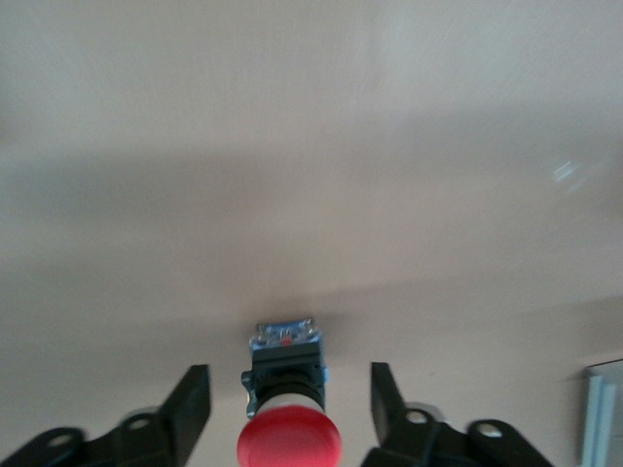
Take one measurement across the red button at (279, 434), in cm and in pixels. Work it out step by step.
True size ≈ 3.8 cm
Edge pixels: (239, 434), (339, 434)
Apparent size = 339 − 239 = 100 px
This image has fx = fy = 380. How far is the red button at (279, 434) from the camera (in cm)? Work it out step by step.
Depth = focal length × true size ÷ apparent size = 380 × 3.8 ÷ 100 = 14.4 cm
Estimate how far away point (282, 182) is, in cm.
17.9
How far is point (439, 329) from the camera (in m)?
0.218
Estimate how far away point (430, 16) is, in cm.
16.3
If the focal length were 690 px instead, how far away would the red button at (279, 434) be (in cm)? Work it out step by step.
Depth = focal length × true size ÷ apparent size = 690 × 3.8 ÷ 100 = 26.2 cm
